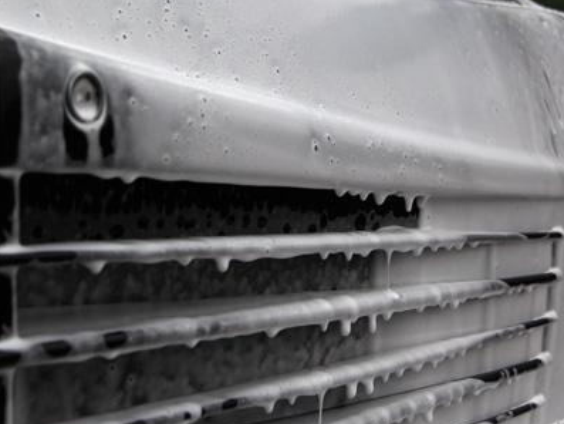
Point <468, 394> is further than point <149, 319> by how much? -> ~0.40 metres
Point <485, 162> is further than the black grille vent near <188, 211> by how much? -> ~0.37 metres
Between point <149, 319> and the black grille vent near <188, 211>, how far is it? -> ~0.11 metres
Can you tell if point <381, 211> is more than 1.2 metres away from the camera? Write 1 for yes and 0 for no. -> 1
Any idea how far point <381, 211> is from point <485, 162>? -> ~0.21 metres
